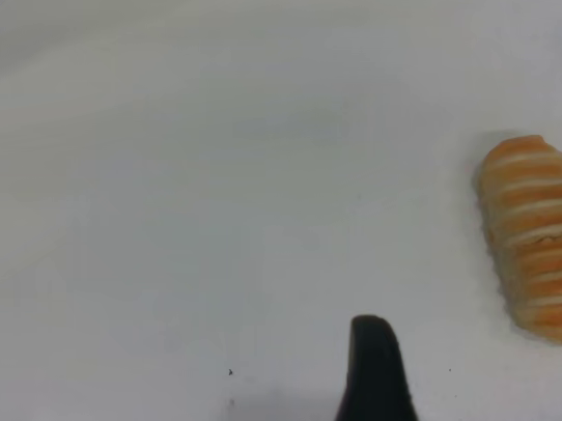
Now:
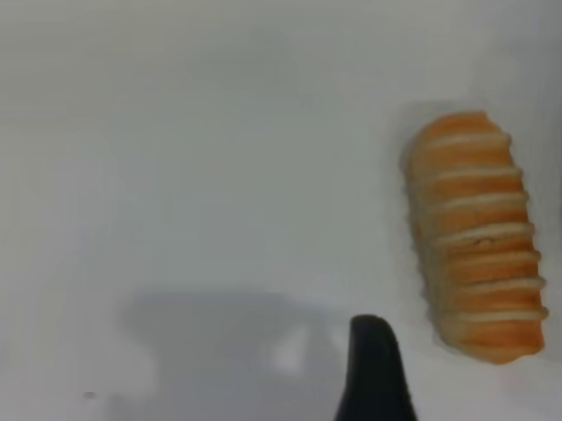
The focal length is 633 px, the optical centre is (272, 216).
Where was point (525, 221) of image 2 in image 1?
out of view
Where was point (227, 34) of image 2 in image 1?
[322, 92]
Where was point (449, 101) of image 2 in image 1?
[512, 130]
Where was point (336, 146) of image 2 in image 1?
[416, 173]
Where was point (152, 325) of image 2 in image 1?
[273, 320]
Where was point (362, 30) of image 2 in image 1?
[432, 80]
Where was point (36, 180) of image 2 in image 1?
[180, 212]
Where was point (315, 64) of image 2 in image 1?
[395, 109]
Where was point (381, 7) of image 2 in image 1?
[447, 60]
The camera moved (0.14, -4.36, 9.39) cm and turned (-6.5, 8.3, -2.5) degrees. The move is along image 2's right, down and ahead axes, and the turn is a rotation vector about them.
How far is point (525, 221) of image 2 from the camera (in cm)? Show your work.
In image 1: out of view, so can't triangulate
Depth by eye ≈ 37.6 cm
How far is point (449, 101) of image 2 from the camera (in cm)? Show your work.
In image 1: (512, 130)
Lens distortion: small
With the camera's turn undone = (512, 130) rotated by (6.5, -8.3, 2.5) degrees = (421, 69)
Parallax in y = 69 - 101 = -32 px
Pixels from centre = 69 - 216 = -147 px
Depth = (focal length × move down - pixels from centre × move ahead) / parallax = (633 × (-4.36) - (-147) × 9.39) / (-32) = (-2759.88 - (-1380.33)) / (-32) = -1379.55 / (-32) = 43.1 cm
